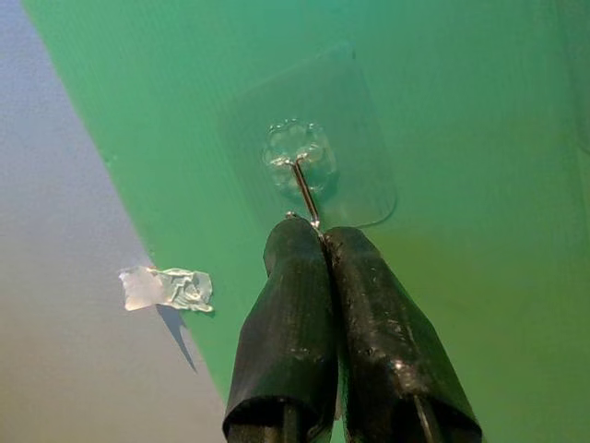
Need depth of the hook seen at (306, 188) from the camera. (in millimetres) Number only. 135
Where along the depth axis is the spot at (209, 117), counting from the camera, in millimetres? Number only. 142
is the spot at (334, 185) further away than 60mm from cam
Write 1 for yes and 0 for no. 1
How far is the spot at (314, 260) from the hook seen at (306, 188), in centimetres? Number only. 6.2
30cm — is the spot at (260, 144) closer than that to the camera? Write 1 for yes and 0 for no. 1
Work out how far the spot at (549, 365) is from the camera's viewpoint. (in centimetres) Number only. 13.0
